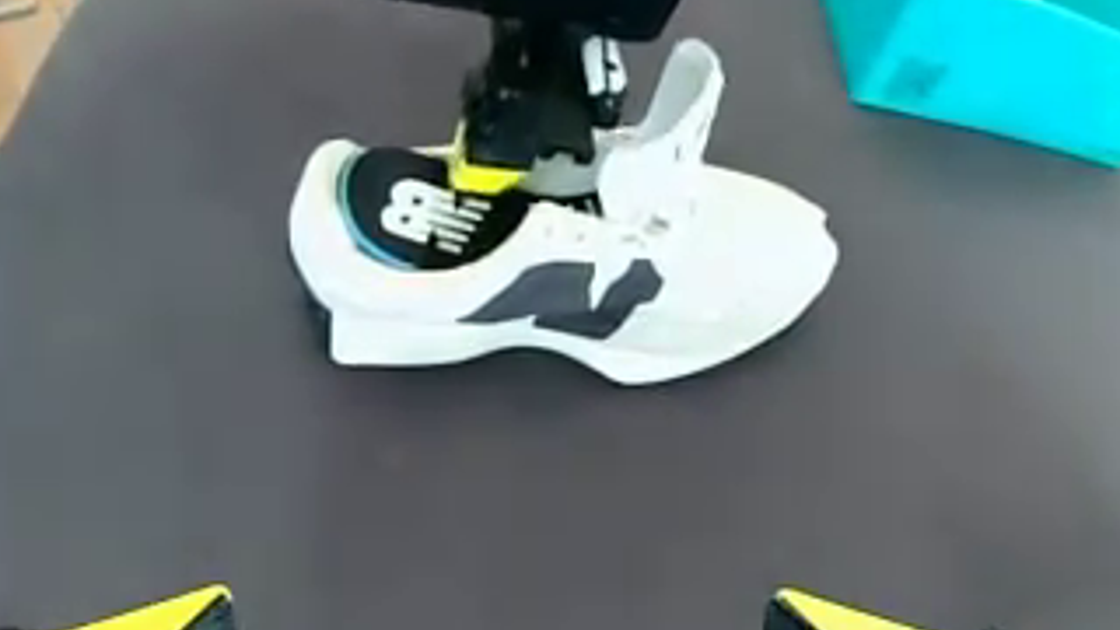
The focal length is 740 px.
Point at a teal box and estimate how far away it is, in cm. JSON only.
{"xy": [1079, 68], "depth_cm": 39.6}
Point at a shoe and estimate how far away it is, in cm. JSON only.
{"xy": [670, 271], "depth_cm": 35.0}
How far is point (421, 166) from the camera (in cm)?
33.9
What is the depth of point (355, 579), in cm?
35.0
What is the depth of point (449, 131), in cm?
46.5
